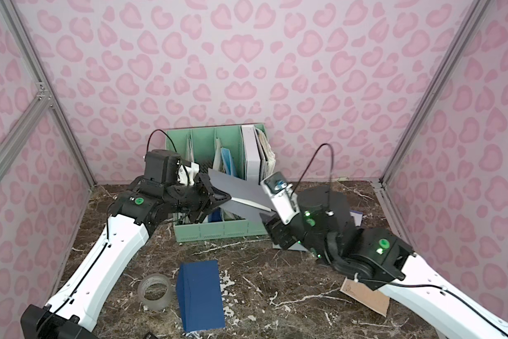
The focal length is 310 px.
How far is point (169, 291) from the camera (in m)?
0.892
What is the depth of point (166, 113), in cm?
104.7
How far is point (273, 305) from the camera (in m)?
0.911
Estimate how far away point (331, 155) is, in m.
0.412
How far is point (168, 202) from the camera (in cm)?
58.0
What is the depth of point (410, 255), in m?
0.443
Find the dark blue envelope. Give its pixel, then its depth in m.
(201, 301), 0.920 m
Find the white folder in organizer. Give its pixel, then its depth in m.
(251, 151), 0.950 m
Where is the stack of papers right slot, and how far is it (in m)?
(266, 153), 0.946 m
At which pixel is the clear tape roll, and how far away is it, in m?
(153, 278), 0.932 m
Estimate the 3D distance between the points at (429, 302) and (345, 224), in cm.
14.7
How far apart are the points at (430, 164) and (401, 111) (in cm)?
20.1
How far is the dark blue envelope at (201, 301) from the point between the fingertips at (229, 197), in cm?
36.4
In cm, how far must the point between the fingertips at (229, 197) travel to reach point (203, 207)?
9.1
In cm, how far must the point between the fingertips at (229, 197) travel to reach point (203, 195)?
10.3
